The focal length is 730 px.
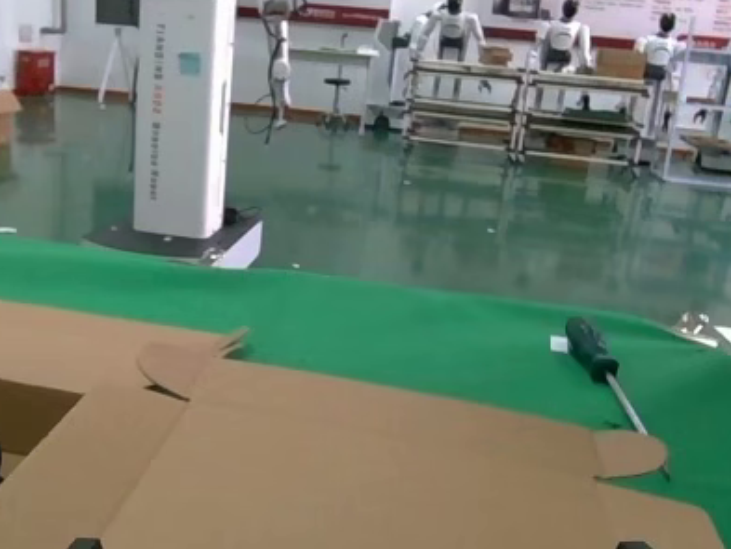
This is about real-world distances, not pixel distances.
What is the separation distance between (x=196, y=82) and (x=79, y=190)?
187.0cm

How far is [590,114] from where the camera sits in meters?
5.973

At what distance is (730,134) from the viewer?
5789 millimetres

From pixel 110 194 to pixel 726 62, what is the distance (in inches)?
188.48

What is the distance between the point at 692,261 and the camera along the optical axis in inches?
153.77

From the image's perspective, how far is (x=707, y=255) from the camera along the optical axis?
4009 millimetres

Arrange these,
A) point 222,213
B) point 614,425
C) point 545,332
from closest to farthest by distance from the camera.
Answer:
point 614,425, point 545,332, point 222,213

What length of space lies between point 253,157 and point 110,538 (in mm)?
4900

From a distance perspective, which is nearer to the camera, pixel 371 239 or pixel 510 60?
pixel 371 239

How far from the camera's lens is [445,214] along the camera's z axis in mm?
4215

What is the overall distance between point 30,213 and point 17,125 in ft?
7.665

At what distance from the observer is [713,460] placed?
559 mm

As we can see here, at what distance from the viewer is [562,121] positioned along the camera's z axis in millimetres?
5996

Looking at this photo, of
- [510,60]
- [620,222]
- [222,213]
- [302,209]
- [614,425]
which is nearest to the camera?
[614,425]

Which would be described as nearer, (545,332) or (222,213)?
(545,332)

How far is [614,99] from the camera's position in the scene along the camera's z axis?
6.068 m

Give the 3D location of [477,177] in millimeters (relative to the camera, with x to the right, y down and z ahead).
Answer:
(776, -684, 5204)

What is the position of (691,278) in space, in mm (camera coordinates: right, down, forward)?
(1557, 15, 3634)

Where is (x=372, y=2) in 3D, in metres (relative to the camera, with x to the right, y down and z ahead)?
(0.059, -2.334, 6.219)

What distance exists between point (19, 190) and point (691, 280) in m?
3.474

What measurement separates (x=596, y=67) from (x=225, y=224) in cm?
433.9

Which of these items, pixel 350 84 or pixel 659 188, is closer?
pixel 659 188

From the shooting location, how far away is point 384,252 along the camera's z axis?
11.436ft
